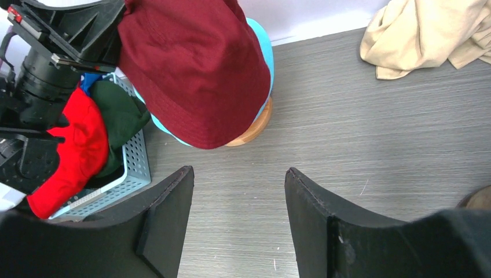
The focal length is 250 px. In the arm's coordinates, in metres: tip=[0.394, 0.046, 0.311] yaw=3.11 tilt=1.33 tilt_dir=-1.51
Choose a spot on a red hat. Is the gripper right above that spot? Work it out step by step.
Red hat: at (84, 149)
Spot straight below the gripper: (305, 226)
Error right in the image: about -0.382 m
Error up in the image: about 0.143 m
Image right, in the arm's axes = (cos(yaw), sin(yaw)) = (cos(3.11), sin(3.11)) = (-1.000, 0.032)
Image up, in the arm's axes = (-sin(yaw), cos(yaw)) = (-0.032, -1.000)
Move = error right * image right + error up * image up = -0.382 * (-1.000, 0.032) + 0.143 * (-0.032, -1.000) = (0.377, -0.155) m
Goal = tip + move = (0.394, 0.046) + (0.377, -0.155) = (0.771, -0.109) m
Length of the move = sqrt(0.377^2 + (-0.155)^2) = 0.408 m
Lined up (within 0.02 m)? 0.408 >= 0.02, so no
